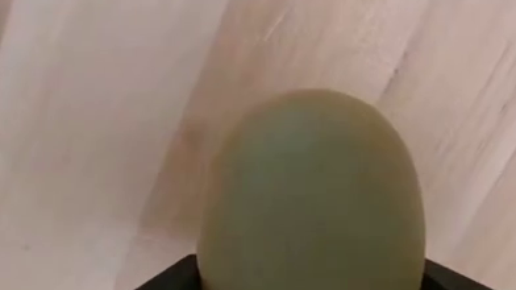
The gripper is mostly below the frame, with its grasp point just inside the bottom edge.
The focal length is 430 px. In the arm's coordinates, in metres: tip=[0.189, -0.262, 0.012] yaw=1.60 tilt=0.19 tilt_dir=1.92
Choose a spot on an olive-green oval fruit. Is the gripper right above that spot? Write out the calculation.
Olive-green oval fruit: at (312, 240)
Spot straight below the gripper: (306, 277)
Gap right in the image: about -0.005 m
Gap up in the image: about 0.020 m
Image right, in the arm's axes = (cos(yaw), sin(yaw)) = (cos(1.60), sin(1.60)) = (-0.029, 1.000)
Image up, in the arm's axes = (-sin(yaw), cos(yaw)) = (-1.000, -0.029)
Move = gap right * image right + gap up * image up = -0.005 * (-0.029, 1.000) + 0.020 * (-1.000, -0.029) = (-0.020, -0.006) m
New position = tip + move = (0.189, -0.262) + (-0.020, -0.006) = (0.169, -0.268) m
Length of the move = sqrt((-0.020)^2 + (-0.006)^2) = 0.021 m
Lined up (within 0.02 m)? 0.021 >= 0.02, so no
